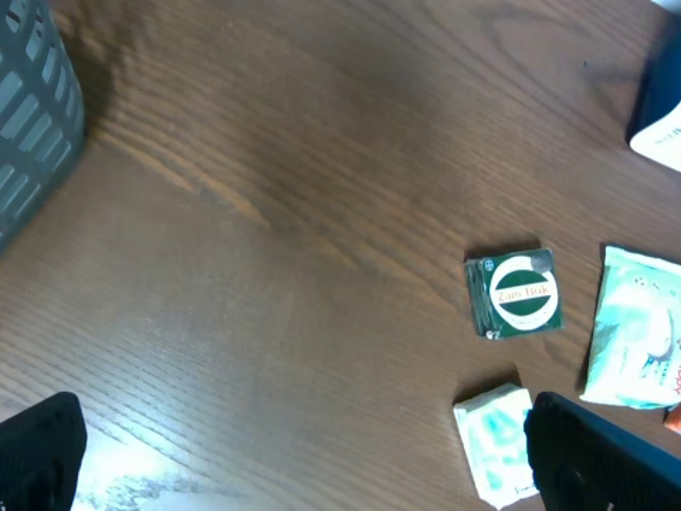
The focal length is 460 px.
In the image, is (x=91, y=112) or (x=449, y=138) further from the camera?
(x=449, y=138)

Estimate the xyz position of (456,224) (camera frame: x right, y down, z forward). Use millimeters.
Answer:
(92, -25, 381)

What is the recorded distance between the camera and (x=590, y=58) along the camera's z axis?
431 millimetres

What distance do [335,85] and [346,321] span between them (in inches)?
7.33

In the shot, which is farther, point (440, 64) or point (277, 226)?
point (440, 64)

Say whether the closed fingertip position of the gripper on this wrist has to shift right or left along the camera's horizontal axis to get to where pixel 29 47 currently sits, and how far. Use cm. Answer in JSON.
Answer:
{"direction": "left", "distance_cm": 12.9}

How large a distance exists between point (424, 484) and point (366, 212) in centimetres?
21.1

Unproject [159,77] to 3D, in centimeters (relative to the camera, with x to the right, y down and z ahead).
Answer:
(-13.6, -13.4, 33.5)

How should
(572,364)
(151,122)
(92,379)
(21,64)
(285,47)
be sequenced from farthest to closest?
1. (572,364)
2. (285,47)
3. (151,122)
4. (92,379)
5. (21,64)

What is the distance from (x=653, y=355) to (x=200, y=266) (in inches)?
13.90

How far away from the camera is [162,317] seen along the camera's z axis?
1.041 feet

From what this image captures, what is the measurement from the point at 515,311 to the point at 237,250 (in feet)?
0.695

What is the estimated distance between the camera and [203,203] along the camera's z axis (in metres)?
0.333

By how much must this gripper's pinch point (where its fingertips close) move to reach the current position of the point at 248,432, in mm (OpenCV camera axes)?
(-56, 92, 229)

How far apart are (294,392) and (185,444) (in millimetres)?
84

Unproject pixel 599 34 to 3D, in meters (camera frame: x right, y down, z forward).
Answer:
(0.233, -0.200, 0.436)

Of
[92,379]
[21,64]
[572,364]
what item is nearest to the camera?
[21,64]

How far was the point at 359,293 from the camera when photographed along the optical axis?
1.165 ft

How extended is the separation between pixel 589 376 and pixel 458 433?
0.113m

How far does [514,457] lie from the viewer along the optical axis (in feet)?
1.109

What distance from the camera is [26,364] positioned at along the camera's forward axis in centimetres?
29.2

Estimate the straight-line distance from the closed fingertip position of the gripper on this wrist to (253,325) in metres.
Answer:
0.245

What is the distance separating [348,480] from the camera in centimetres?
33.8

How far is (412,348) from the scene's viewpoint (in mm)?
361

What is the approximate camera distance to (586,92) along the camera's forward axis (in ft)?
1.395

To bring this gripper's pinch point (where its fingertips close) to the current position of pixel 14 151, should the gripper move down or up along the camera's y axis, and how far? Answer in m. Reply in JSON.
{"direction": "up", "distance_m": 0.089}
